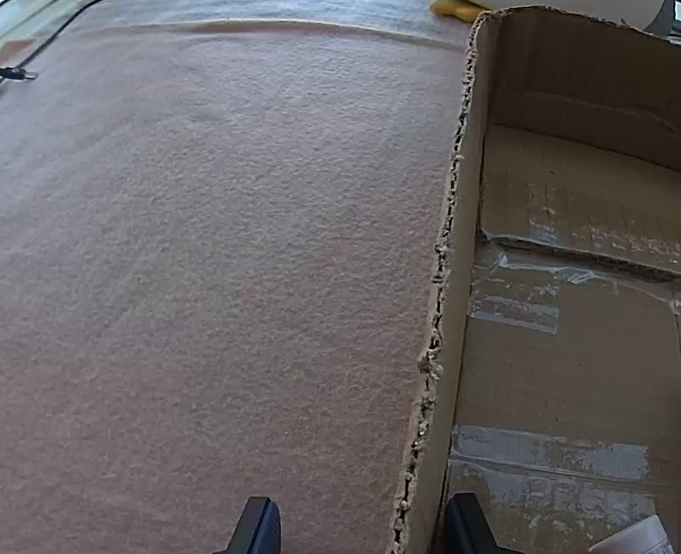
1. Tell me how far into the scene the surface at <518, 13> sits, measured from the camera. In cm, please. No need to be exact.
19cm
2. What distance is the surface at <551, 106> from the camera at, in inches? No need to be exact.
9in
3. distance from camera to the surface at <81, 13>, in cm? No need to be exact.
39cm
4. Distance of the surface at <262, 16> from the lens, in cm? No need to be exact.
34cm
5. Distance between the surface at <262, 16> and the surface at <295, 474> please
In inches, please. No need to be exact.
12in
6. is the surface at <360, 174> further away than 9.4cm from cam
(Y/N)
Y
